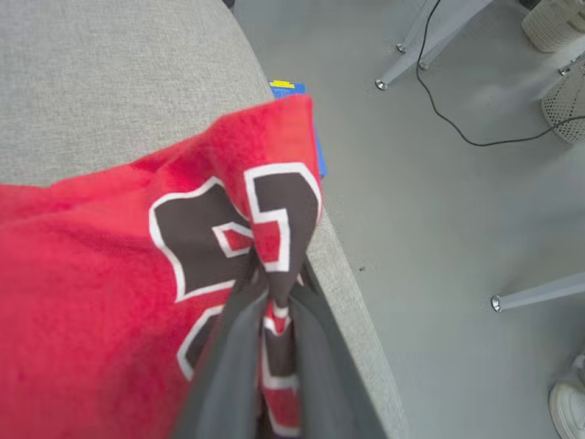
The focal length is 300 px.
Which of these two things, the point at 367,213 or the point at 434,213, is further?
the point at 434,213

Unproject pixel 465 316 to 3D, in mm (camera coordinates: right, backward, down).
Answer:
(478, -871, 269)

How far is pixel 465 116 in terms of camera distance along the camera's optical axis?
1168mm

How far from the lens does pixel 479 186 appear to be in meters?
1.067

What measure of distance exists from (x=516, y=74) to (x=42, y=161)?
1.634m

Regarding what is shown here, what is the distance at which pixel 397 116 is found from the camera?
1045 millimetres

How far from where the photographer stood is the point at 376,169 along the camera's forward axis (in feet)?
2.965

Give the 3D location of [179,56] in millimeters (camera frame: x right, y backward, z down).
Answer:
(-85, -218, -123)

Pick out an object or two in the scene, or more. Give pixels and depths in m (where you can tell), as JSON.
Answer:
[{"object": "grey padded table", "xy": [28, 85], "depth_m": 0.159}, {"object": "garment", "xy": [58, 275]}]

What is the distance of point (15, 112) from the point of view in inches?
5.95

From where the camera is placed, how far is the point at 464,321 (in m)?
0.861

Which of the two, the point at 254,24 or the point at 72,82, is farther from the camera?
the point at 254,24

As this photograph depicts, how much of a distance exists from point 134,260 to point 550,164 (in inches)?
58.52

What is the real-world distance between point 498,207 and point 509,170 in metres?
0.190

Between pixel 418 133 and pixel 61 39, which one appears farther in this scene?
pixel 418 133

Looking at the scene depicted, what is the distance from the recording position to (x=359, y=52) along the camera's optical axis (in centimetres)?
108.8

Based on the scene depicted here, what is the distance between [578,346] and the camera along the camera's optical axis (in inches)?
39.40

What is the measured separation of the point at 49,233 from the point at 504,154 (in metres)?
1.404
